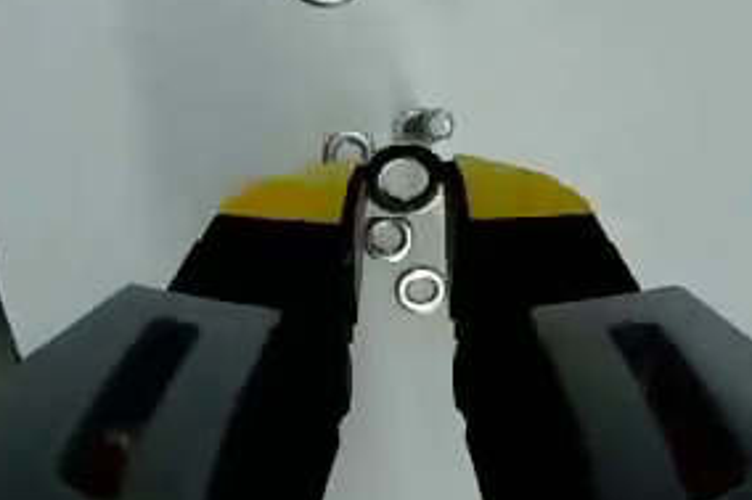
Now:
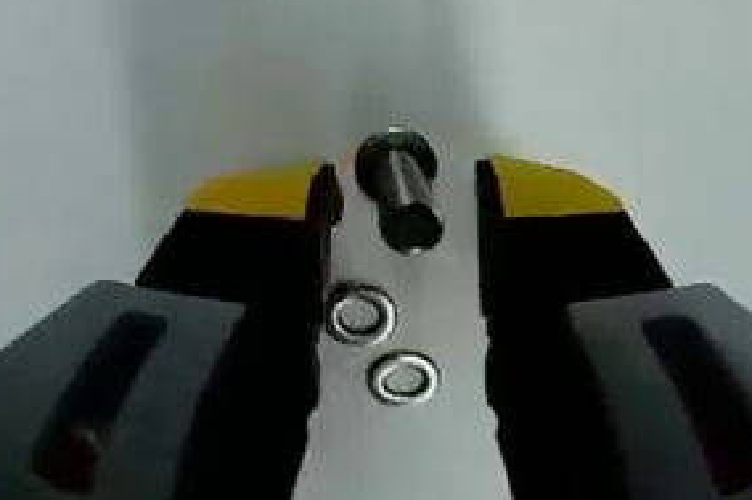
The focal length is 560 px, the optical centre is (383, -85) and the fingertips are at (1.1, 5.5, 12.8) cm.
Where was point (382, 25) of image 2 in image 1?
[398, 44]
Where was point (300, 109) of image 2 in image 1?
[340, 109]
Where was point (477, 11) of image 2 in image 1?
[461, 27]
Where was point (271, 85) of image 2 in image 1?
[324, 82]
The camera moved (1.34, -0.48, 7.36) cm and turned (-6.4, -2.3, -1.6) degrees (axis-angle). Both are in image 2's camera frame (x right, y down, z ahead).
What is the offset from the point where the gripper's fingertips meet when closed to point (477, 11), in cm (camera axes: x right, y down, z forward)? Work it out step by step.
Same point in image 1: (461, 27)
Lens distortion: small
Corrected for the turn = (461, 27) rotated by (6.4, 2.3, 1.6) degrees = (480, -34)
Disparity in y = -34 - 11 = -45 px
Pixels from centre = -34 - (-85) = 51 px
Depth = (focal length × move down - pixels from centre × move ahead) / disparity = (560 × (-0.48) - 51 × 7.36) / (-45) = (-268.8 - 375.36) / (-45) = -644.16 / (-45) = 14.3 cm
Right of the camera = (x - centre x) × depth / focal length = (477 - 383) × 14.3 / 560 = 2.4 cm
Down from the camera = (y - centre y) × depth / focal length = (11 - (-85)) × 14.3 / 560 = 2.5 cm
Offset = (right, down, depth) - fingertips = (2.4, 2.5, 14.3) - (1.1, 5.5, 12.8) = (1.3, -3.0, 1.5) cm
Would closing now pinch that exact spot? no
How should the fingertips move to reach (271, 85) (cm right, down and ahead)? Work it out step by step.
Same point in image 1: (324, 82)
Lens distortion: small
Corrected for the turn = (324, 82) rotated by (6.4, 2.3, 1.6) degrees = (344, 14)
Disparity in x = 344 - 271 = 73 px
Pixels from centre = 344 - 383 = -39 px
Depth = (focal length × move right - pixels from centre × move ahead) / disparity = (560 × 1.34 - (-39) × 7.36) / 73 = (750.4 - (-287.04)) / 73 = 1037.44 / 73 = 14.2 cm
Right of the camera ≈ -3.0 cm
Down from the camera ≈ 4.5 cm
Offset = (right, down, depth) - fingertips = (-3.0, 4.5, 14.2) - (1.1, 5.5, 12.8) = (-4.1, -1.0, 1.4) cm
Would closing now pinch that exact spot? maybe
